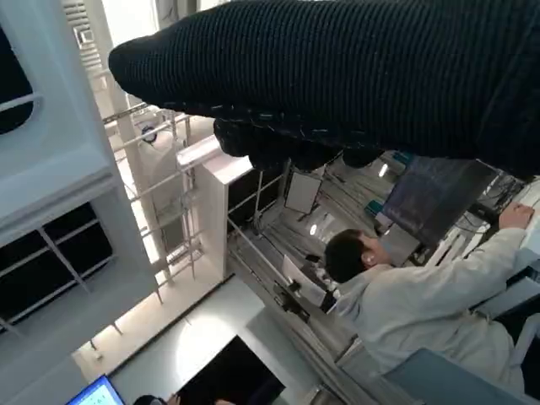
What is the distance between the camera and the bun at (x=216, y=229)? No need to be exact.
This photo doesn't show any bun.

